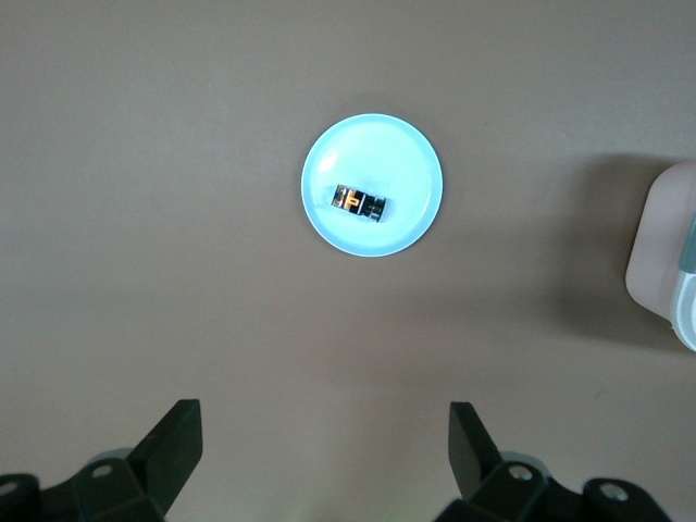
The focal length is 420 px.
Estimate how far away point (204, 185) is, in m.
0.586
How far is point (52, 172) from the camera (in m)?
0.592
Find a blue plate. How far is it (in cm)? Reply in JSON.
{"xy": [375, 154], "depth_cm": 56.1}
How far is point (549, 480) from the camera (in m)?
0.107
